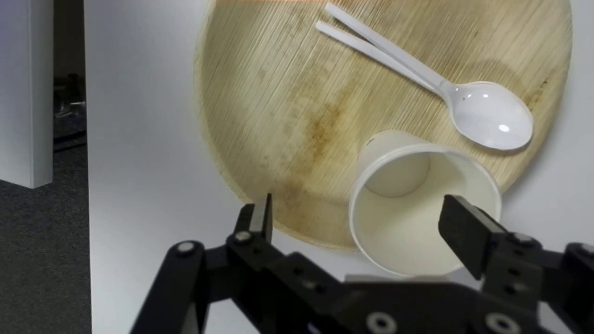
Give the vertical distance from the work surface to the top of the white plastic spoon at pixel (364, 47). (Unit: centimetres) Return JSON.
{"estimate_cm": 3.3}
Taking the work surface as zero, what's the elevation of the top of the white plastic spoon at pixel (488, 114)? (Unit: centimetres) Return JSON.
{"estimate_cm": 5.0}
